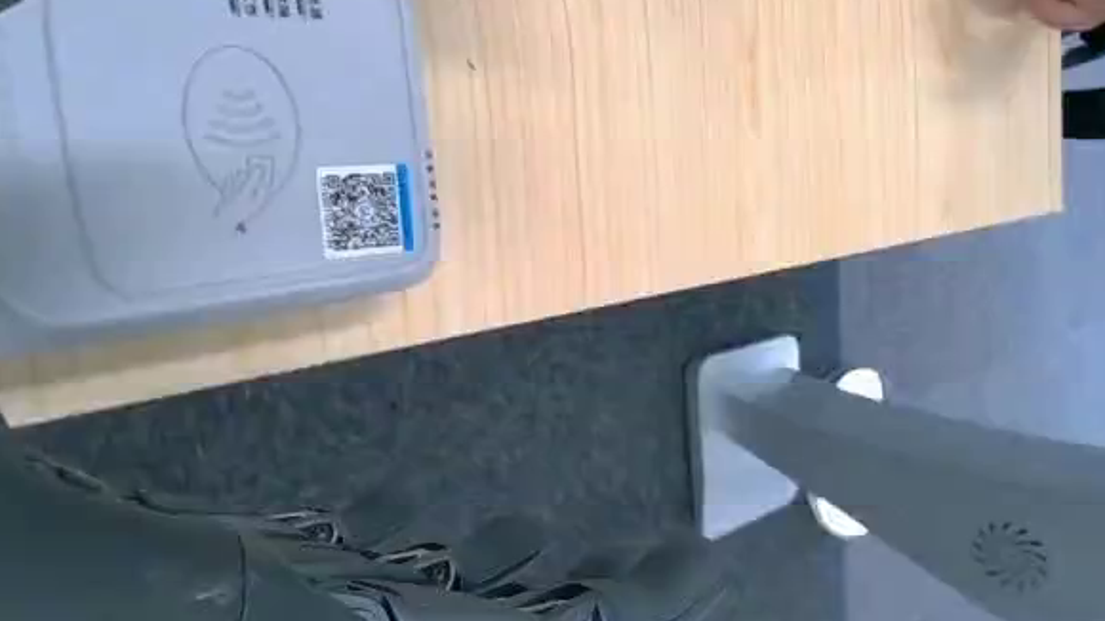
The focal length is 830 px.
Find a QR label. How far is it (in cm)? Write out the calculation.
Location: (359, 189)
Endpoints: (359, 167), (367, 254)
Size in pixels = sqrt((367 - 359)^2 + (254 - 167)^2) = 87 px
Actual size: about 2.1 cm
Distance from the camera = focal length * actual size / size in pixels = 830 * 2.1 / 87 = 20.0 cm
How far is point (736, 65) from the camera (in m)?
0.325
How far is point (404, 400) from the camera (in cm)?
111.4
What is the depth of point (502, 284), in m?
0.266
